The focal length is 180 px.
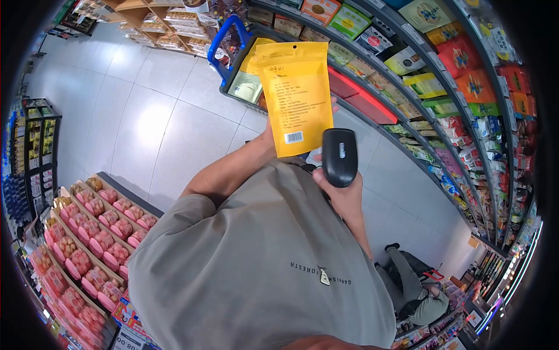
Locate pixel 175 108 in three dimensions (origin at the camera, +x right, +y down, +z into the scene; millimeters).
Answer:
(-812, -545, 1222)

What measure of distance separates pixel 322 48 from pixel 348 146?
20.3cm

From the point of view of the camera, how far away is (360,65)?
0.75 metres

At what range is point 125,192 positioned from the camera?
1.30m

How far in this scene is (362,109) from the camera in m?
1.23

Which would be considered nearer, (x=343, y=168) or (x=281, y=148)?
(x=343, y=168)

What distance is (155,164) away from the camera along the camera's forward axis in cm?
131.1

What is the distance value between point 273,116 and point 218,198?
22.1cm

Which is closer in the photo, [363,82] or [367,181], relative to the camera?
[363,82]

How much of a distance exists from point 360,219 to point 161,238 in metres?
0.35

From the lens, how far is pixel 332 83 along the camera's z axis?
1.08m

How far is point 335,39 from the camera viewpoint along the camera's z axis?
626 millimetres

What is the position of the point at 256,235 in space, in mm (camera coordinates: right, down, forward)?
(-23, 78, 224)

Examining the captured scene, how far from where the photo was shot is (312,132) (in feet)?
1.15

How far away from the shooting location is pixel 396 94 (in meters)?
0.81

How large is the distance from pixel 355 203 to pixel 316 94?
222 mm

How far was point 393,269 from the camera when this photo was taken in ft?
5.28

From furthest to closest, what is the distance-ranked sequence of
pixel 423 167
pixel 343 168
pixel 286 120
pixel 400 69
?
pixel 423 167 > pixel 400 69 > pixel 286 120 > pixel 343 168

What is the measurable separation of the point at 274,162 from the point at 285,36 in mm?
797

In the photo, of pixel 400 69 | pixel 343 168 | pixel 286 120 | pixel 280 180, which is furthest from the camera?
pixel 400 69

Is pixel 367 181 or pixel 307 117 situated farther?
pixel 367 181

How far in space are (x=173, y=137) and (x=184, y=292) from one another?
1413 mm

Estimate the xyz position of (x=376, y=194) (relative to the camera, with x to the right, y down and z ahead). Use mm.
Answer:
(994, 185, 1536)
